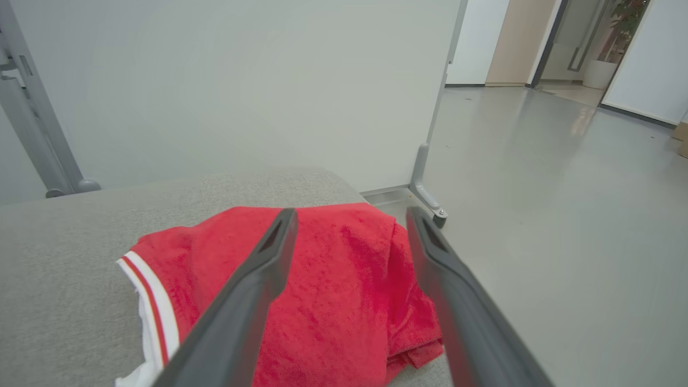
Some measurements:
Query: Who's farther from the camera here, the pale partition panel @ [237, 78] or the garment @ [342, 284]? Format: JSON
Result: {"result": "pale partition panel"}
